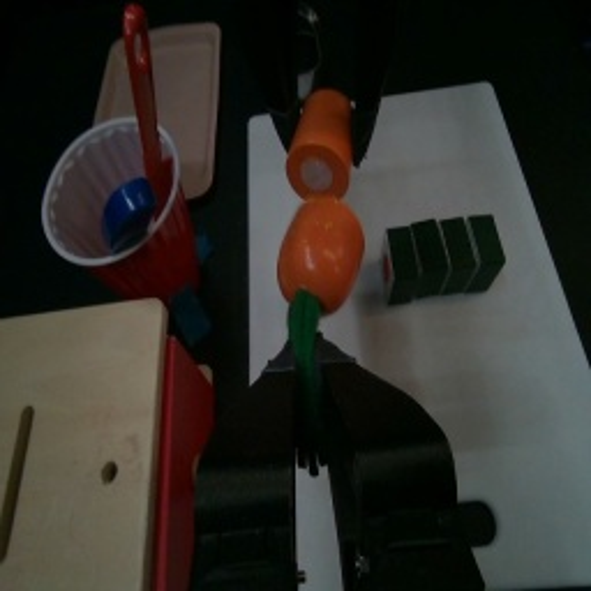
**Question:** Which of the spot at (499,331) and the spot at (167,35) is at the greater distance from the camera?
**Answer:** the spot at (167,35)

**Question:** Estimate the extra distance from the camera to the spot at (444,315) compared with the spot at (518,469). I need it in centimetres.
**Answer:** about 4.4cm

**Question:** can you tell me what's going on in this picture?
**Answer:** black grippers are holding an orange toy with a green end over a white board, with a red and white cup, a tan tray and a wooden-topped red box off to the left.

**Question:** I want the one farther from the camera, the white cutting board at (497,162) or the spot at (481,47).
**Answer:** the spot at (481,47)

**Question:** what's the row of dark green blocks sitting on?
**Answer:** the white board

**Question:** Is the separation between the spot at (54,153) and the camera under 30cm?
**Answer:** no

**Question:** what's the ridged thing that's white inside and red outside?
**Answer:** a cup

